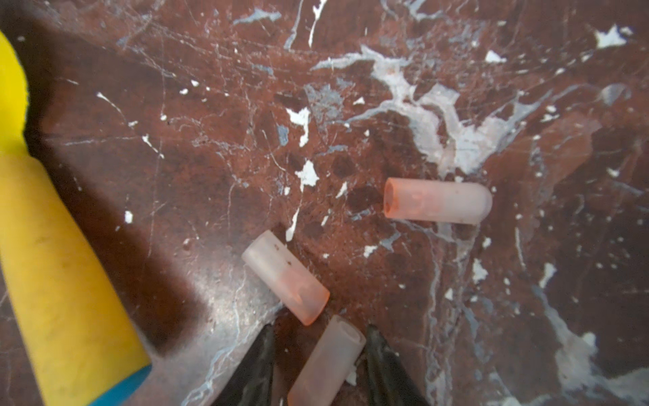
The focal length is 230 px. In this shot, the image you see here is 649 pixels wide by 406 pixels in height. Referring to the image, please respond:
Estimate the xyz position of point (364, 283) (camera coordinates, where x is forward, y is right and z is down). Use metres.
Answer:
(0.098, 0.021, 0.032)

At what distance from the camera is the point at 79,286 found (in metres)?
0.080

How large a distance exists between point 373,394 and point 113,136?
5.91 inches

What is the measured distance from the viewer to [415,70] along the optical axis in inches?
3.98

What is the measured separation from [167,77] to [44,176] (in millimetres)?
66

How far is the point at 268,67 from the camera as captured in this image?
104 millimetres

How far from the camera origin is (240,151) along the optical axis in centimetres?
10.3

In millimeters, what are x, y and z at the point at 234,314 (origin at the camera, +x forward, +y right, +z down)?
(100, -36, 45)

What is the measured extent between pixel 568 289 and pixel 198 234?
0.521ft

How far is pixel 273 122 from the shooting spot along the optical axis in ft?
0.337

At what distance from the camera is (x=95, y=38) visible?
0.353 feet

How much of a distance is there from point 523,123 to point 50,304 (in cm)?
18.8

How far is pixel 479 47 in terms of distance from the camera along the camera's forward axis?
0.101 metres

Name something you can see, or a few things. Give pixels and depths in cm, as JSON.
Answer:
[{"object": "yellow toy shovel", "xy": [52, 264], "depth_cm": 7.9}]

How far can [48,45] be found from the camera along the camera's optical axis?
0.108 meters
